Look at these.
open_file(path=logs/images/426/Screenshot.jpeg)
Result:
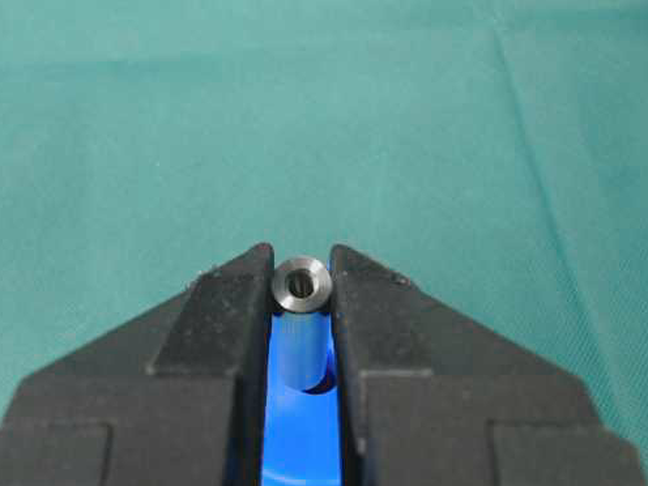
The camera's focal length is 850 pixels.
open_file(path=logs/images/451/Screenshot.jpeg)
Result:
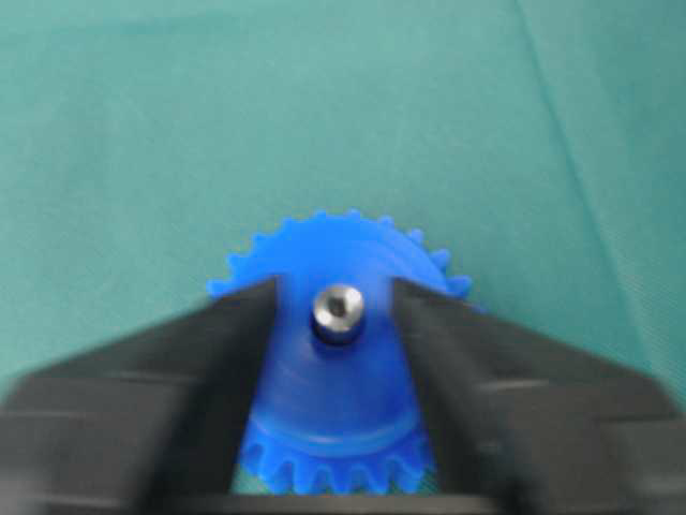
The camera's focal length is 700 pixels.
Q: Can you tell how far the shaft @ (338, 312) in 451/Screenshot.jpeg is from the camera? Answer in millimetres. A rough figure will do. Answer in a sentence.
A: The picture puts the shaft @ (338, 312) in 451/Screenshot.jpeg at a depth of 157 mm.
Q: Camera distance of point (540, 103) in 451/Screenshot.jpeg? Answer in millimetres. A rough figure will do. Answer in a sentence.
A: The picture puts point (540, 103) in 451/Screenshot.jpeg at a depth of 251 mm.
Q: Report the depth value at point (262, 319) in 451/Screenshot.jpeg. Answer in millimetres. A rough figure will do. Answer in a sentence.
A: The distance from the camera to point (262, 319) in 451/Screenshot.jpeg comes out to 151 mm.
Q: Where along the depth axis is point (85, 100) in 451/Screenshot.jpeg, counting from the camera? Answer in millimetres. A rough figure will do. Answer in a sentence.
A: The camera depth at point (85, 100) in 451/Screenshot.jpeg is 255 mm.
